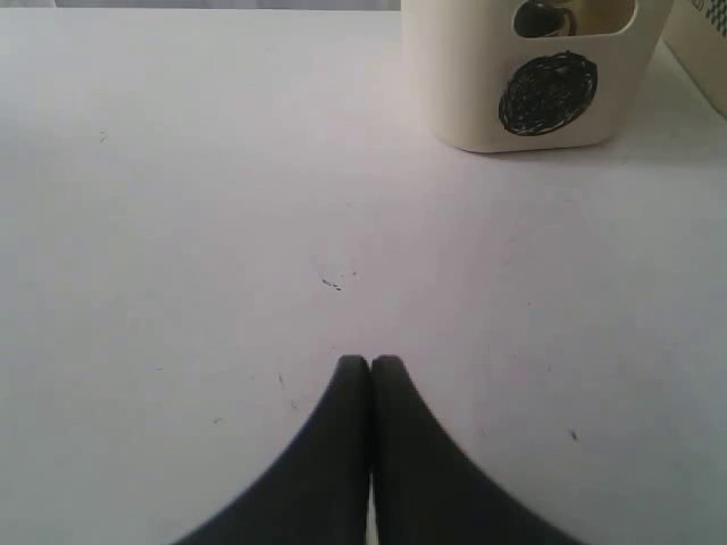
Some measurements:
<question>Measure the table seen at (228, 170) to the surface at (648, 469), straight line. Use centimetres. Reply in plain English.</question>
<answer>Roughly 32.6 cm.</answer>
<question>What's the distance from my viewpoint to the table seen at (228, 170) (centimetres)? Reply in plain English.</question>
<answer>42.4 cm.</answer>
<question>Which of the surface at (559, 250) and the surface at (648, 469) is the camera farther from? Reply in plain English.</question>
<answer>Probably the surface at (559, 250).</answer>
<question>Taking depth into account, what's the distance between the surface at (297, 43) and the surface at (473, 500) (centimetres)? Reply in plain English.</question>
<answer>It's about 58.9 cm.</answer>
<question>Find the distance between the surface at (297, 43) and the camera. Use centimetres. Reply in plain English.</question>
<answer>Roughly 59.6 cm from the viewpoint.</answer>
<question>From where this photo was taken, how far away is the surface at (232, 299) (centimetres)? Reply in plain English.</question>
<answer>Roughly 32.5 cm from the viewpoint.</answer>
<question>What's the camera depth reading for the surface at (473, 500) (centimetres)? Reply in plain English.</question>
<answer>That's 6.8 cm.</answer>
